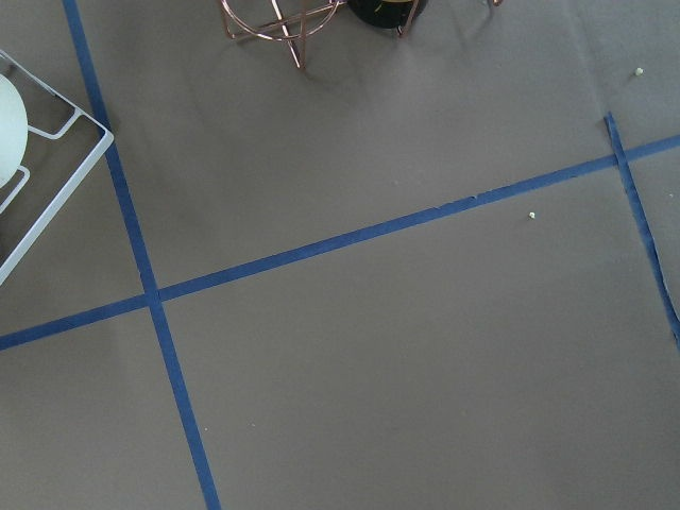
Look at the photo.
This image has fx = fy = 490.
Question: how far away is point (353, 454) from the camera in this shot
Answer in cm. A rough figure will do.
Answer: 39 centimetres

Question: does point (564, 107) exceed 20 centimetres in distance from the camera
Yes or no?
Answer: yes

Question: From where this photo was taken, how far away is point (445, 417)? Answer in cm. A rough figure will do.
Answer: 40 centimetres

